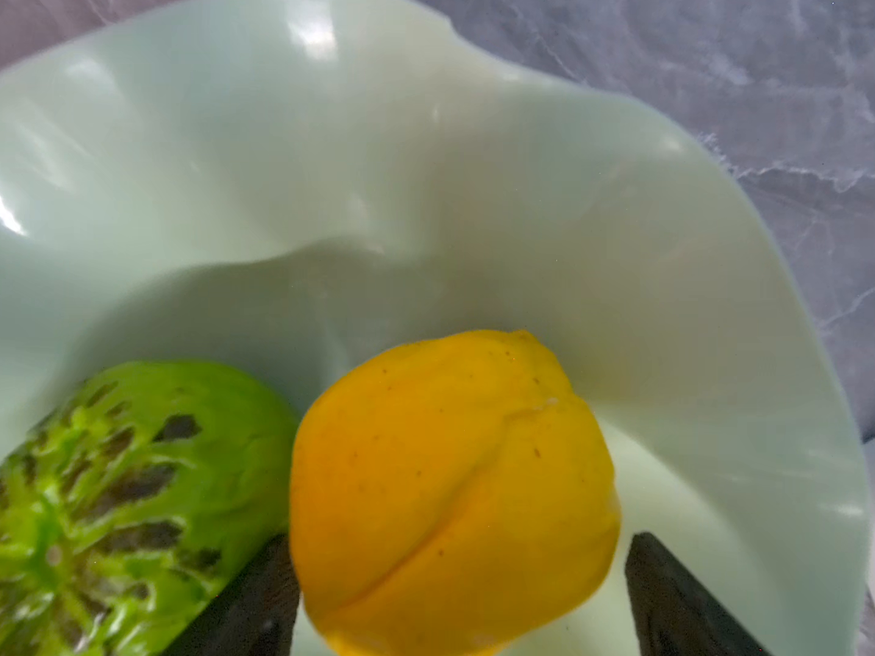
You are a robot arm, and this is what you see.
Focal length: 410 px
If I exchange the positions of the green fruit @ (102, 525) and the yellow fruit @ (448, 503), which way does the green fruit @ (102, 525) travel in this photo, left or right? Answer: Right.
From the camera's view, is the claim 'the green fruit @ (102, 525) is not left of the yellow fruit @ (448, 503)' mistaken? Answer: Yes.
